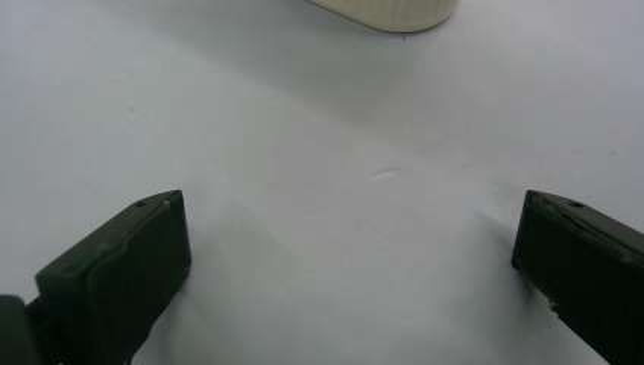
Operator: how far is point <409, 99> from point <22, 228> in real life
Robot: About 133 mm.
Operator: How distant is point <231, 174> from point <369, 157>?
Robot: About 46 mm.
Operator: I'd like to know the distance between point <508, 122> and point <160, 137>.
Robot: About 122 mm.
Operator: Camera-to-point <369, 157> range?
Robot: About 111 mm.
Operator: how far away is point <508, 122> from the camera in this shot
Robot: About 116 mm.
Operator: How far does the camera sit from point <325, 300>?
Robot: About 92 mm.
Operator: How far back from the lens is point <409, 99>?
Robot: About 121 mm.
